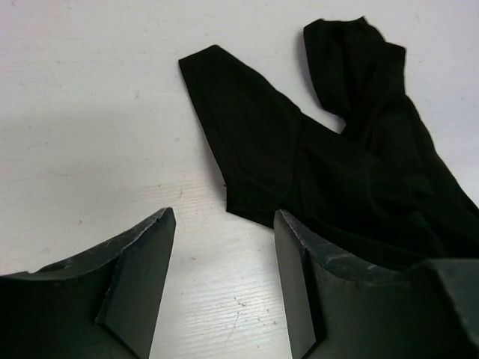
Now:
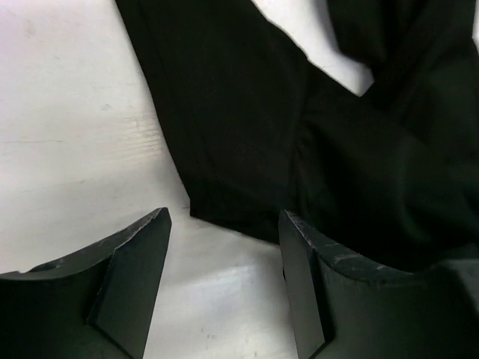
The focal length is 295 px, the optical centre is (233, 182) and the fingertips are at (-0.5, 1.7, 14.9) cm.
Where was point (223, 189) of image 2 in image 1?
[249, 189]
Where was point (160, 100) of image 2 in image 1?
[212, 135]
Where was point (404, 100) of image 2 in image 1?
[365, 136]
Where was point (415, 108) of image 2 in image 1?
[373, 141]
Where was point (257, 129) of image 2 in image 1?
[270, 152]
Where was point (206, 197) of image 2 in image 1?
[239, 193]
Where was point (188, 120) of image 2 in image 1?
[229, 146]
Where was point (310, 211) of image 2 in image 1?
[309, 206]
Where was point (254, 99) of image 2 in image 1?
[268, 135]
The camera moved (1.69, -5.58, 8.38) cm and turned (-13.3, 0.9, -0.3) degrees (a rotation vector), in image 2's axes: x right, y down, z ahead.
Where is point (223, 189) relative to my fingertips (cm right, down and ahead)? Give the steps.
In image 1: (249, 189)
Lens distortion: small
Without the rotation = (249, 189) rotated by (13.3, -0.9, 0.3) degrees = (245, 120)
Shift in y = 120 - 189 = -69 px
Pixels from centre = 120 - 182 = -62 px
Depth = (focal length * move down - pixels from centre * move ahead) / shift = (295 * (-5.58) - (-62) * 8.38) / (-69) = (-1646.1 - (-519.56)) / (-69) = -1126.54 / (-69) = 16.3 cm
Right of the camera = (x - centre x) * depth / focal length = (223 - 233) * 16.3 / 295 = -0.6 cm
Down from the camera = (y - centre y) * depth / focal length = (189 - 182) * 16.3 / 295 = 0.4 cm
Offset = (right, down, depth) - fingertips = (-0.6, 0.4, 16.3) - (-0.5, 1.7, 14.9) = (-0.1, -1.3, 1.4) cm
If I closed now, would that point be between the fingertips? no
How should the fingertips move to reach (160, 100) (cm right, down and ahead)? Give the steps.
In image 1: (212, 135)
Lens distortion: small
Without the rotation = (212, 135) rotated by (13.3, -0.9, 0.3) degrees = (206, 60)
Shift in x = 206 - 160 = 46 px
Pixels from centre = 206 - 233 = -27 px
Depth = (focal length * move right - pixels from centre * move ahead) / shift = (295 * 1.69 - (-27) * 8.38) / 46 = (498.55 - (-226.26)) / 46 = 724.81 / 46 = 15.8 cm
Right of the camera = (x - centre x) * depth / focal length = (160 - 233) * 15.8 / 295 = -3.9 cm
Down from the camera = (y - centre y) * depth / focal length = (100 - 182) * 15.8 / 295 = -4.4 cm
Offset = (right, down, depth) - fingertips = (-3.9, -4.4, 15.8) - (-0.5, 1.7, 14.9) = (-3.4, -6.1, 0.9) cm
If I closed now, would that point be between the fingertips? no
